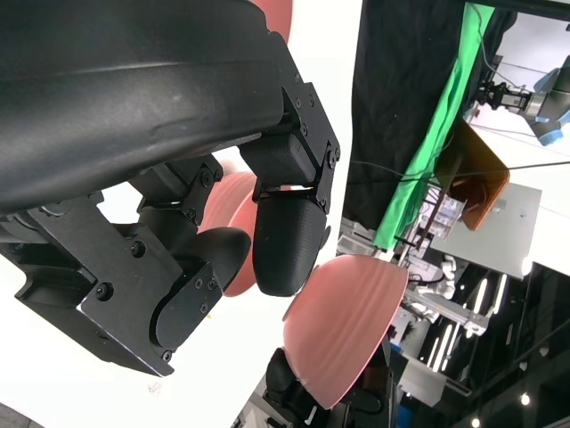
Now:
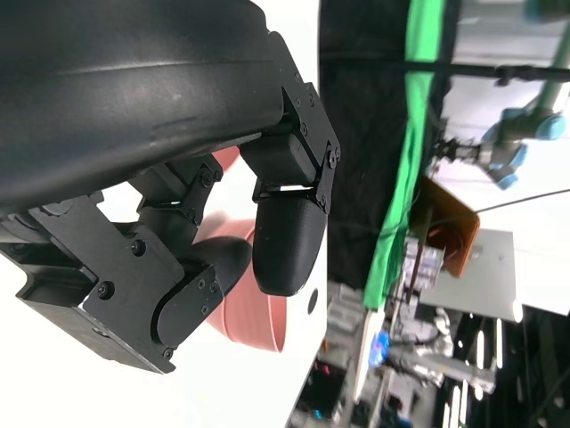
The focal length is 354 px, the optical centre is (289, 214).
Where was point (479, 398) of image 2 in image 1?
[469, 337]
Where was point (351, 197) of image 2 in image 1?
[379, 136]
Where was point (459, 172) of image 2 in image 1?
[500, 121]
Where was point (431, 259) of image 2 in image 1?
[450, 209]
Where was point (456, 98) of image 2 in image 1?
[517, 34]
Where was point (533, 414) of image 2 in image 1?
[516, 358]
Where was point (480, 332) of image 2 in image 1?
[484, 279]
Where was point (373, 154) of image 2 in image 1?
[410, 94]
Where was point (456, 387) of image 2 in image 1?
[450, 325]
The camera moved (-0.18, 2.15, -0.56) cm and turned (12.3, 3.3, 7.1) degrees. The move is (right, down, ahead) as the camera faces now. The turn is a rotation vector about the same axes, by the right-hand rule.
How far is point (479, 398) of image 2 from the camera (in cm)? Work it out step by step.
Match in image 1: (469, 337)
Lens distortion: small
Without the rotation = (469, 337) rotated by (-12.3, -3.3, -7.1) degrees = (479, 400)
Shift in y = 400 - 398 = 2 px, too small to triangulate
Depth by eye ≈ 400.9 cm
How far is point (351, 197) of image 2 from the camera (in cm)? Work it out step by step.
Match in image 1: (379, 136)
Lens distortion: small
Without the rotation = (379, 136) rotated by (-12.3, -3.3, -7.1) degrees = (350, 205)
Shift in y = 205 - 197 = 8 px, too small to triangulate
Depth by eye ≈ 99.2 cm
